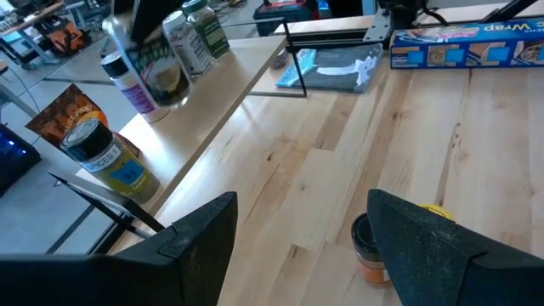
To line the gripper up with the dark-lidded jar at pixel (89, 144), it needs to move 19.0 centimetres to the left.
For the fingertips to be even with the dark-lidded jar at pixel (89, 144), the arm must advance 15.6 centimetres.
